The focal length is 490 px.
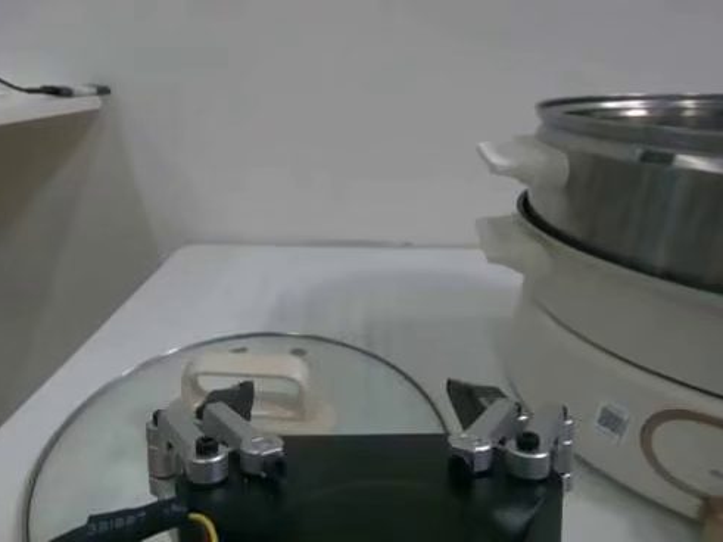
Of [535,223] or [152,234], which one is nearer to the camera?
[535,223]

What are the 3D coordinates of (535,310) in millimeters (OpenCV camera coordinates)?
(121, 27, 348)

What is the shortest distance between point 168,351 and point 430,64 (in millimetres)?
459

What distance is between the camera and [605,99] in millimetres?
424

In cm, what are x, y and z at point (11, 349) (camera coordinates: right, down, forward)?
(-61.1, 13.7, 79.3)

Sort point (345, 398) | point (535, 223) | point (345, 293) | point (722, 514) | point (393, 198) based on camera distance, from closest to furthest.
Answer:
point (722, 514) < point (535, 223) < point (345, 398) < point (345, 293) < point (393, 198)

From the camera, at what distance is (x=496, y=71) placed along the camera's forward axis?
24.12 inches

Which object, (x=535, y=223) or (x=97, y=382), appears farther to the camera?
(x=97, y=382)

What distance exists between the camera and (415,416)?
1.203 ft

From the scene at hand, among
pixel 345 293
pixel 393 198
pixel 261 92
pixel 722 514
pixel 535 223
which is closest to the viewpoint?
pixel 722 514

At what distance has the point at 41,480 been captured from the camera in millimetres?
299

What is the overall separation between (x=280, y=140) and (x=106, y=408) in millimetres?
413

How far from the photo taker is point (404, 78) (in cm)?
61.7

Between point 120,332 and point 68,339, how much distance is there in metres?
0.403

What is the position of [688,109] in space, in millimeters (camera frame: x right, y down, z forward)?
(273, -135, 424)

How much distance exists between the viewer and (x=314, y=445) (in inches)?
6.73

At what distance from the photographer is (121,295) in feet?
2.452

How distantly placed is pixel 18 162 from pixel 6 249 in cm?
14.8

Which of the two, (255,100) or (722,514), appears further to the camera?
(255,100)

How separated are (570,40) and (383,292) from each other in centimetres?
37.6

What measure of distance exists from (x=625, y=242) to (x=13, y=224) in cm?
80.1

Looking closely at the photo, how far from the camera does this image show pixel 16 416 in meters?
0.358

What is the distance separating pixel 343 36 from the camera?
0.598 metres
